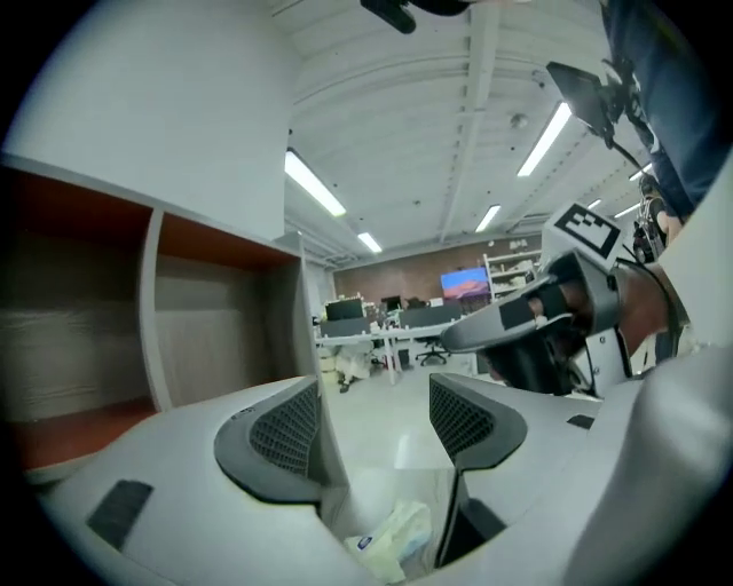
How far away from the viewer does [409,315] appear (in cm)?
227.9

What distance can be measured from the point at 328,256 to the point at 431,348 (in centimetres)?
368.4

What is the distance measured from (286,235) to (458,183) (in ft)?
9.050

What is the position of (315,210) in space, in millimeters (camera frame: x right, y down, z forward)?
(-946, -1434, 2750)

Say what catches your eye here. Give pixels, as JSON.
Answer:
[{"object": "pack", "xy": [389, 541]}]

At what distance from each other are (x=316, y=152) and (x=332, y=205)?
2.186ft

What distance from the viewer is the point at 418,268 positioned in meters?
4.832

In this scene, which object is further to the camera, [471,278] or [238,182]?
[471,278]

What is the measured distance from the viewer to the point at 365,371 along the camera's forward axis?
274.1 cm

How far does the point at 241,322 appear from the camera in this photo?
301 mm

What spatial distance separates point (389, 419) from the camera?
5.092 feet

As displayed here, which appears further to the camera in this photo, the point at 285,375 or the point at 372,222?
the point at 372,222

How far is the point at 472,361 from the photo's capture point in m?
2.101

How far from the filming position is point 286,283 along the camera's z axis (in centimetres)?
34.0

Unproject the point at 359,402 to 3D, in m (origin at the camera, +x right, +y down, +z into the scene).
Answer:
(-0.143, 1.418, 2.002)

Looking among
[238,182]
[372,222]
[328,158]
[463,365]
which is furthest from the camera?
[372,222]

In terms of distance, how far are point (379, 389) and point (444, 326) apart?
1281 mm

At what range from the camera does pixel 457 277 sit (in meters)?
4.387
